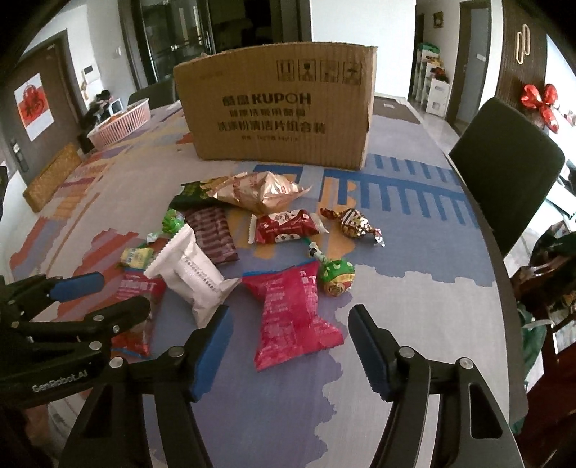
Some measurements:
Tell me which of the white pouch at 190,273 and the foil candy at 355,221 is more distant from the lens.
foil candy

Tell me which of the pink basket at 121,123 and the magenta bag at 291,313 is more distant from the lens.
pink basket

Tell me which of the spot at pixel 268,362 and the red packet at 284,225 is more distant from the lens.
red packet at 284,225

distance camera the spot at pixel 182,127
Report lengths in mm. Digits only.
420

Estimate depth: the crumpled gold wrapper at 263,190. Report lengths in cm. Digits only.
18.1

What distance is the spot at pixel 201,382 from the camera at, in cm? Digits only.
6.2

